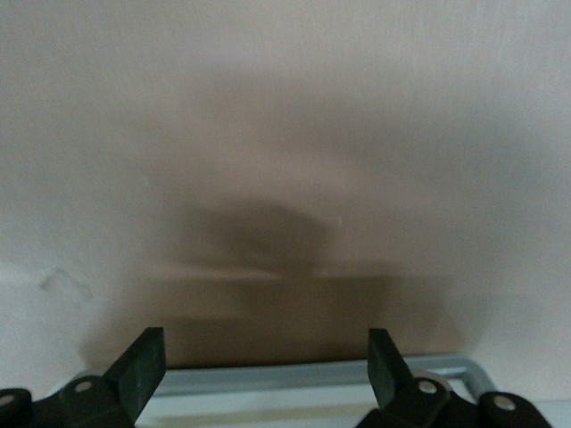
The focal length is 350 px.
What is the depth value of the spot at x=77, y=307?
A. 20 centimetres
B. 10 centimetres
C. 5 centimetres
A
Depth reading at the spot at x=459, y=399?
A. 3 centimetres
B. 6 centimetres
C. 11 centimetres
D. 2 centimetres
C
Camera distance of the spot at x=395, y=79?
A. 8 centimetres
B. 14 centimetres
B
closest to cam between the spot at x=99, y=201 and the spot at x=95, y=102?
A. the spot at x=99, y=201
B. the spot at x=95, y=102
B
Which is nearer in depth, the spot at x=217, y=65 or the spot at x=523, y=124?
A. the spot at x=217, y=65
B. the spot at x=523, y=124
A
